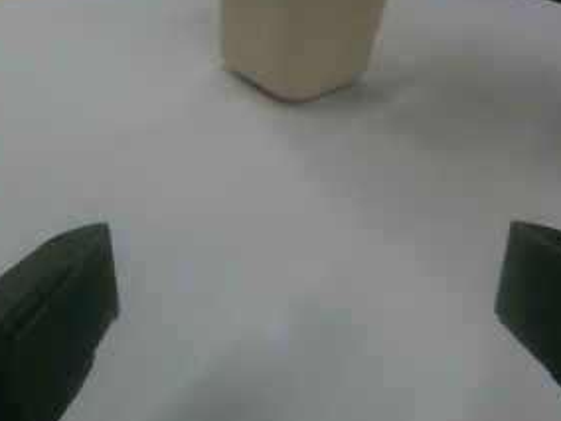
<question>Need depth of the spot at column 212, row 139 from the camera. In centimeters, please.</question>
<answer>22.6cm</answer>
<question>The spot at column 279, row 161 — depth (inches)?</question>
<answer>8.7in</answer>
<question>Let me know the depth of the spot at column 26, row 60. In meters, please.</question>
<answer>0.263m</answer>
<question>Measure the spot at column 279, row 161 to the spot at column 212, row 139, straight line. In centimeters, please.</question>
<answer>3.8cm</answer>
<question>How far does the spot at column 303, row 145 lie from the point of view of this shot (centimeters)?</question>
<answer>23.3cm</answer>
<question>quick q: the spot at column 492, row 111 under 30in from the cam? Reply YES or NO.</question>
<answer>YES</answer>
